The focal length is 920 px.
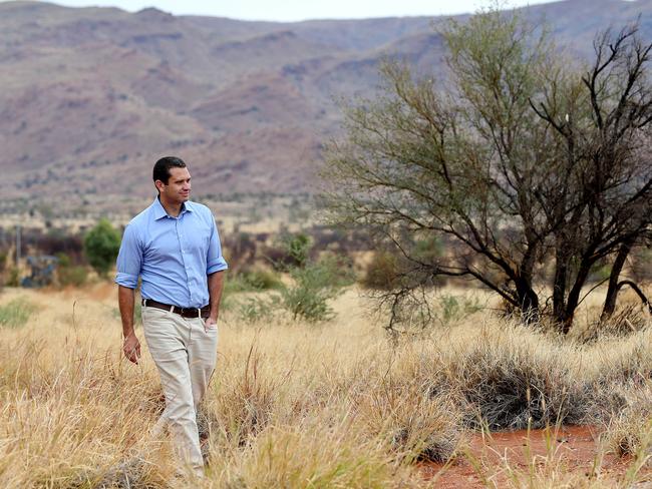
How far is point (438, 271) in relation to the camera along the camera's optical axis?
13.0m

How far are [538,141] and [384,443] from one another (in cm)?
887

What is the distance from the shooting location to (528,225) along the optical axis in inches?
496

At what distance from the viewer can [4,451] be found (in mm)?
5188

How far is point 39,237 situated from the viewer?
55688 millimetres

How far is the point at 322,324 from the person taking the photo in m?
18.4

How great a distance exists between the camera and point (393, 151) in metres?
13.8

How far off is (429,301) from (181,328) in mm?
13136

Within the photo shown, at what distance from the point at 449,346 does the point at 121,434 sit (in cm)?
363

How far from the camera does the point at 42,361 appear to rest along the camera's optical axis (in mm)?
8719

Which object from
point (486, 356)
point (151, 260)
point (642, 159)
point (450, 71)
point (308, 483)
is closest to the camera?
point (308, 483)

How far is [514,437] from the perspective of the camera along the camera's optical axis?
732 centimetres

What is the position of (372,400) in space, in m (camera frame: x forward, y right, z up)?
(6.61, 0.33, -1.12)

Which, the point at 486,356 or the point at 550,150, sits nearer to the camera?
the point at 486,356

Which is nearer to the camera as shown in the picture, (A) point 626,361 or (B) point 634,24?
(A) point 626,361

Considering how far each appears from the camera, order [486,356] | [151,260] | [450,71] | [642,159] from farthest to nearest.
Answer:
[450,71] > [642,159] > [486,356] > [151,260]

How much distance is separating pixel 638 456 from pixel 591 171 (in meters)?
7.41

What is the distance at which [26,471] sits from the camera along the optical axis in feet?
16.8

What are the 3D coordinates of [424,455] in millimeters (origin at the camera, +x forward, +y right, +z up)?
(6484, 696, -1487)

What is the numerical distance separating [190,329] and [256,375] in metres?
1.30

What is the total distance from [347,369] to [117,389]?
206 cm

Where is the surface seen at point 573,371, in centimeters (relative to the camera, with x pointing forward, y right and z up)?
(820, 220, -113)

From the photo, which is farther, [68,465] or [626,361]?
[626,361]
